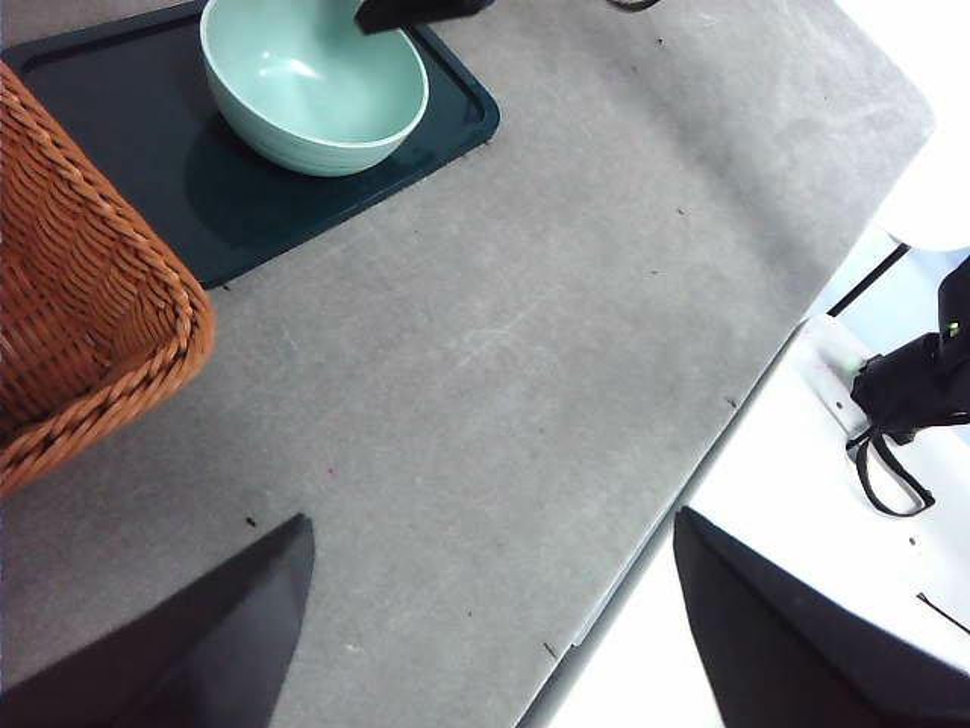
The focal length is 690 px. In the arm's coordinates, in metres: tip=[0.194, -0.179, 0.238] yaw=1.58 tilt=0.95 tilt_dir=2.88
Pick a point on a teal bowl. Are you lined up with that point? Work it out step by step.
Teal bowl: pixel (325, 97)
Going straight down, the gripper lands at: (321, 681)
Error right in the image ≈ -0.045 m
Error up in the image ≈ 0.329 m
Image right, in the arm's axes = (cos(yaw), sin(yaw)) = (cos(1.58), sin(1.58)) = (-0.009, 1.000)
Image up, in the arm's axes = (-sin(yaw), cos(yaw)) = (-1.000, -0.009)
Move = error right · image right + error up · image up = -0.045 · (-0.009, 1.000) + 0.329 · (-1.000, -0.009) = (-0.329, -0.048) m
New position = tip + move = (0.194, -0.179) + (-0.329, -0.048) = (-0.135, -0.227) m
Length of the move = √((-0.329)² + (-0.048)²) = 0.332 m
Lined up (within 0.02 m)? 0.332 ≥ 0.02, so no
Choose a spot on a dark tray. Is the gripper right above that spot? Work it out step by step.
Dark tray: pixel (123, 84)
Going straight down, the gripper lands at: (321, 681)
Error right in the image ≈ -0.149 m
Error up in the image ≈ 0.291 m
Image right, in the arm's axes = (cos(yaw), sin(yaw)) = (cos(1.58), sin(1.58)) = (-0.009, 1.000)
Image up, in the arm's axes = (-sin(yaw), cos(yaw)) = (-1.000, -0.009)
Move = error right · image right + error up · image up = -0.149 · (-0.009, 1.000) + 0.291 · (-1.000, -0.009) = (-0.290, -0.152) m
New position = tip + move = (0.194, -0.179) + (-0.290, -0.152) = (-0.096, -0.331) m
Length of the move = √((-0.290)² + (-0.152)²) = 0.327 m
Lined up (within 0.02 m)? 0.327 ≥ 0.02, so no
